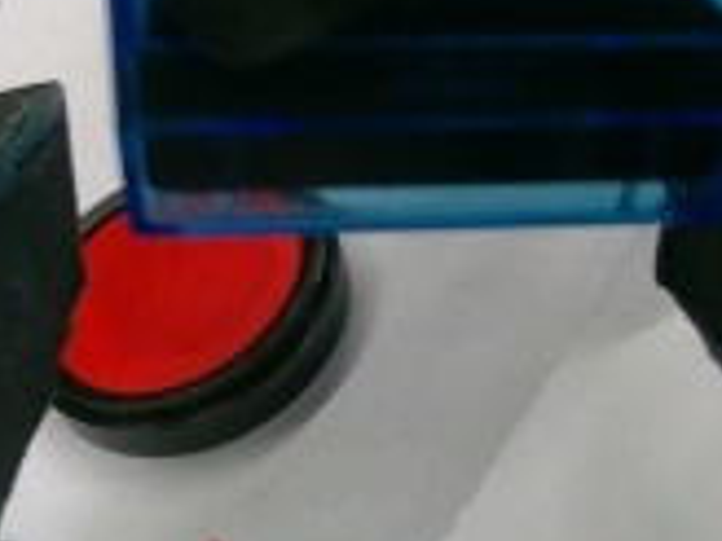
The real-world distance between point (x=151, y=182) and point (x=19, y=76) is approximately 23.1 centimetres.
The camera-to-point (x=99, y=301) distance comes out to 19.9 centimetres.
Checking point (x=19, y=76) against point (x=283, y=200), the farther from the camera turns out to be point (x=19, y=76).
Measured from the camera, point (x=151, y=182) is 7.5 centimetres away.
